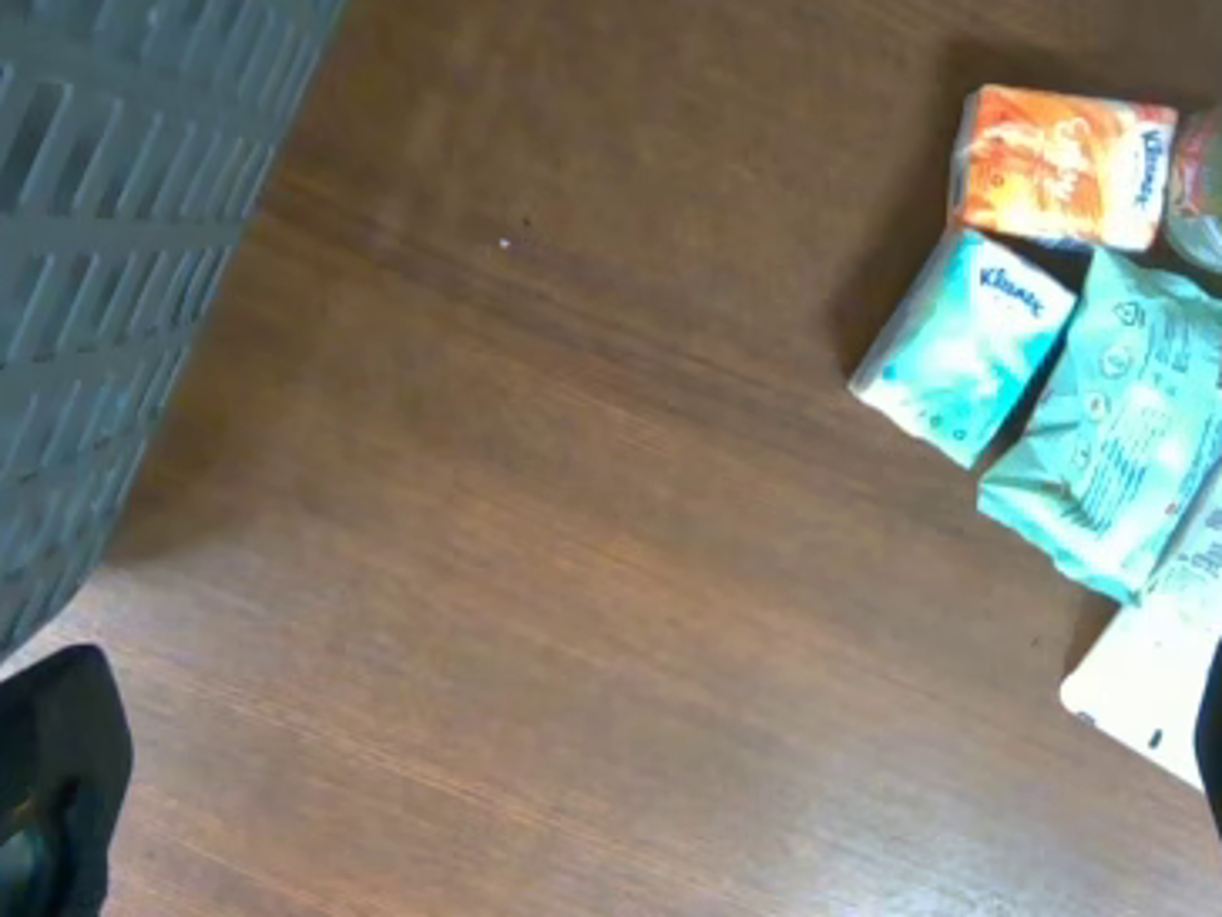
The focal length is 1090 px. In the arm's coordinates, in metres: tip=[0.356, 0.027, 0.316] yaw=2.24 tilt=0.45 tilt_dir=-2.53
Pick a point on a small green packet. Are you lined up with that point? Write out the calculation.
Small green packet: at (1163, 357)
Where the gripper would land: (643, 393)
Offset right in the picture ≈ 0.183 m
Offset up in the picture ≈ 0.019 m
Picture right, in the arm's axes = (cos(yaw), sin(yaw)) = (cos(2.24), sin(2.24)) = (-0.620, 0.784)
Picture up, in the arm's axes = (-sin(yaw), cos(yaw)) = (-0.784, -0.620)
Move = offset right × picture right + offset up × picture up = 0.183 × (-0.620, 0.784) + 0.019 × (-0.784, -0.620) = (-0.128, 0.132) m
Goal = tip + move = (0.356, 0.027) + (-0.128, 0.132) = (0.228, 0.159) m
Distance to move = √((-0.128)² + 0.132²) = 0.184 m
Lined up (within 0.02 m)? 0.184 ≥ 0.02, so no
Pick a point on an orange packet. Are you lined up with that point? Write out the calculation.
Orange packet: at (1059, 159)
Where the gripper would land: (643, 393)
Offset right in the picture ≈ 0.150 m
Offset up in the picture ≈ 0.089 m
Picture right, in the arm's axes = (cos(yaw), sin(yaw)) = (cos(2.24), sin(2.24)) = (-0.620, 0.784)
Picture up, in the arm's axes = (-sin(yaw), cos(yaw)) = (-0.784, -0.620)
Move = offset right × picture right + offset up × picture up = 0.150 × (-0.620, 0.784) + 0.089 × (-0.784, -0.620) = (-0.163, 0.062) m
Goal = tip + move = (0.356, 0.027) + (-0.163, 0.062) = (0.193, 0.089) m
Distance to move = √((-0.163)² + 0.062²) = 0.174 m
Lined up (within 0.02 m)? 0.174 ≥ 0.02, so no
